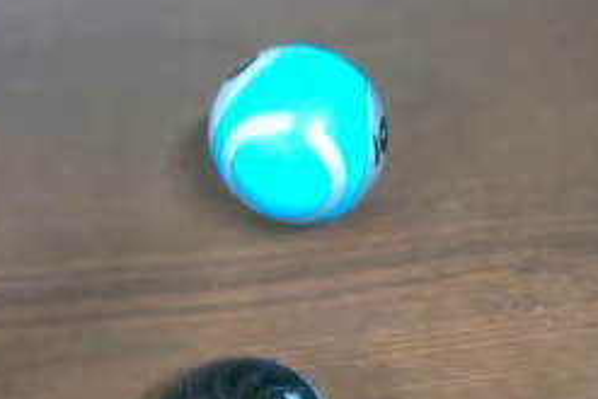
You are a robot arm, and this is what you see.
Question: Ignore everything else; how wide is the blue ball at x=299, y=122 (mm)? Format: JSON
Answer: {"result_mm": 57}

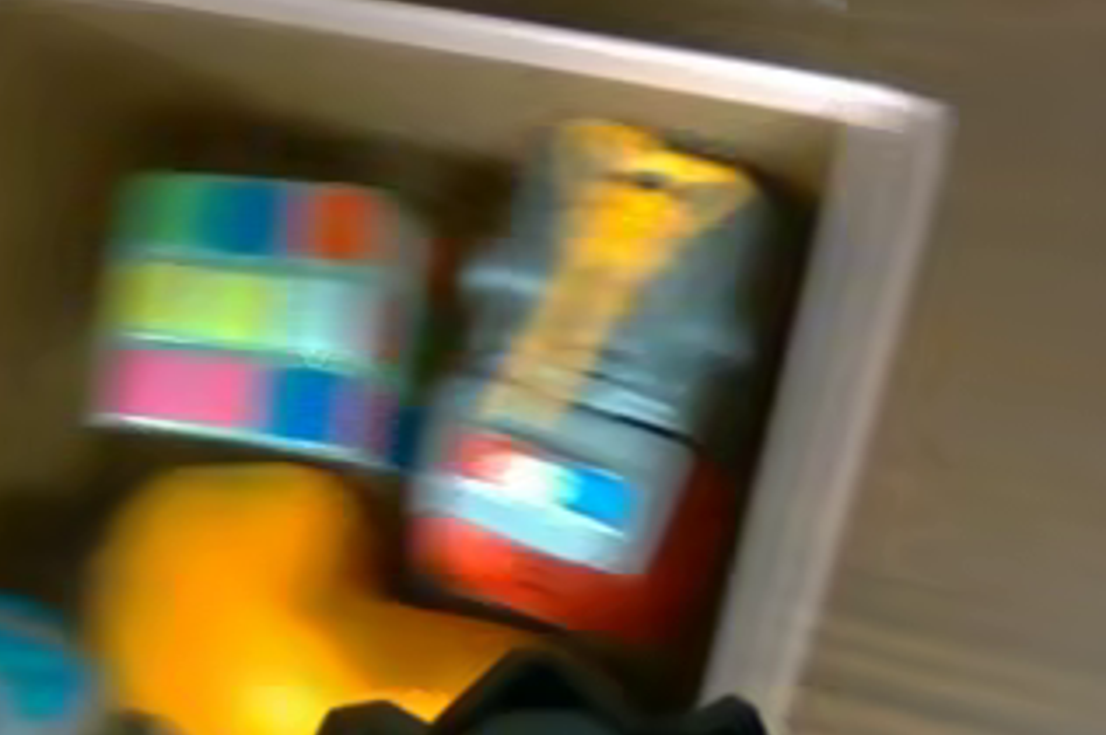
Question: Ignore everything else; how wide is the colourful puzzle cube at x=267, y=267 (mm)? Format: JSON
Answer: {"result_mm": 70}

